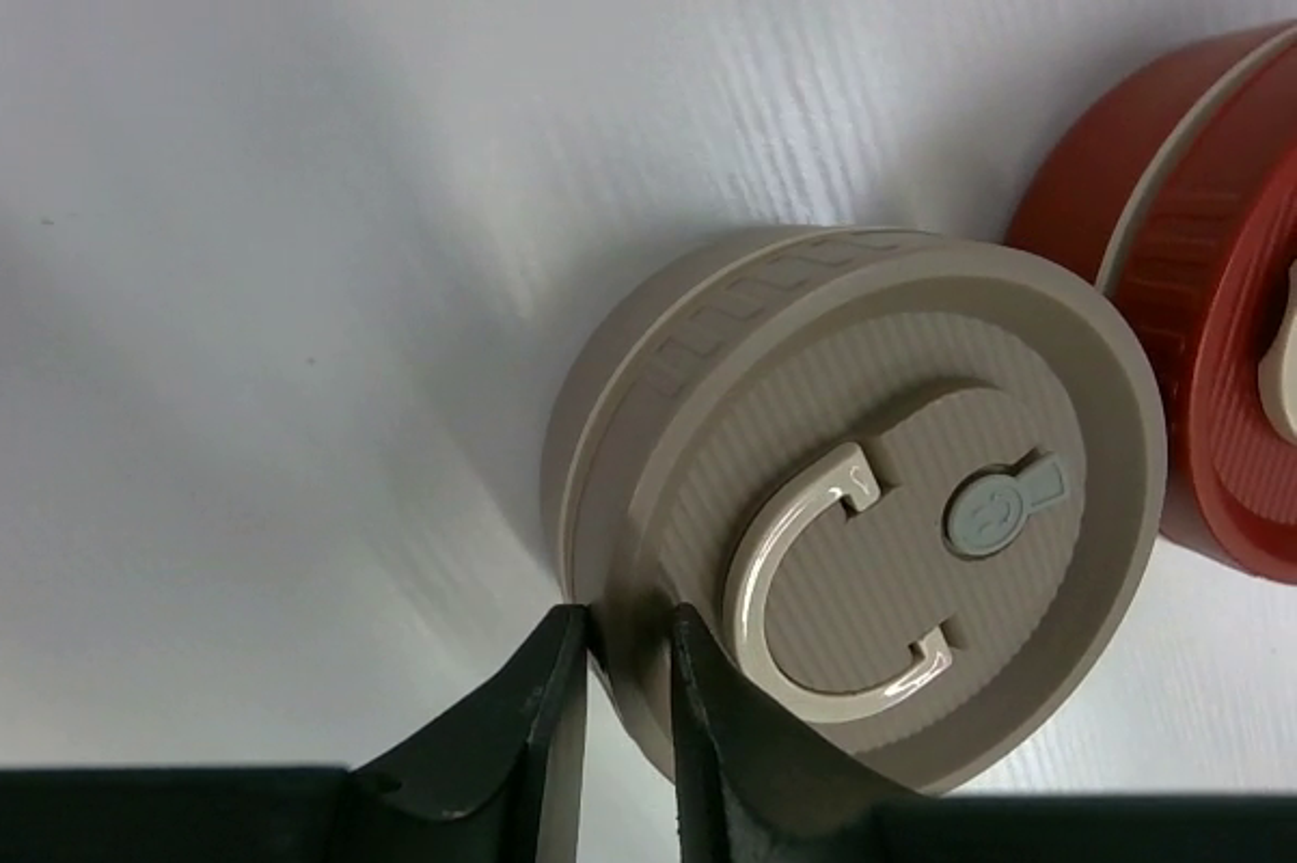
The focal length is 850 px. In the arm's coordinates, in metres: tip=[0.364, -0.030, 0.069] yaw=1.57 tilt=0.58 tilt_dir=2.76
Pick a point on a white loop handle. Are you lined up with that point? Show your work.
White loop handle: at (844, 475)
Spot straight below the gripper: (622, 627)
Gap right in the image: about 0.036 m
Gap up in the image: about 0.028 m
Image right, in the arm's axes = (cos(yaw), sin(yaw)) = (cos(1.57), sin(1.57)) = (0.001, 1.000)
Image up, in the arm's axes = (-sin(yaw), cos(yaw)) = (-1.000, 0.001)
Move = gap right * image right + gap up * image up = 0.036 * (0.001, 1.000) + 0.028 * (-1.000, 0.001) = (-0.028, 0.036) m
New position = tip + move = (0.364, -0.030) + (-0.028, 0.036) = (0.336, 0.006) m
Distance to move = sqrt((-0.028)^2 + 0.036^2) = 0.046 m
Lined up (within 0.02 m)? 0.046 >= 0.02, so no
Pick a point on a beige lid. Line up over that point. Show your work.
Beige lid: at (829, 436)
Spot straight below the gripper: (622, 627)
Gap right in the image: about 0.034 m
Gap up in the image: about 0.034 m
Image right, in the arm's axes = (cos(yaw), sin(yaw)) = (cos(1.57), sin(1.57)) = (0.001, 1.000)
Image up, in the arm's axes = (-sin(yaw), cos(yaw)) = (-1.000, 0.001)
Move = gap right * image right + gap up * image up = 0.034 * (0.001, 1.000) + 0.034 * (-1.000, 0.001) = (-0.034, 0.034) m
New position = tip + move = (0.364, -0.030) + (-0.034, 0.034) = (0.330, 0.004) m
Distance to move = sqrt((-0.034)^2 + 0.034^2) = 0.048 m
Lined up before the move (within 0.02 m)? 0.048 >= 0.02, so no
